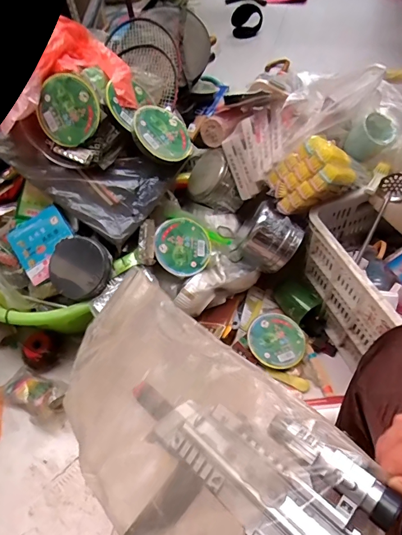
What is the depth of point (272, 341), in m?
0.88
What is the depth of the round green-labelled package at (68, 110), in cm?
76.0
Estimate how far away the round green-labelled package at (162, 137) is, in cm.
82.3
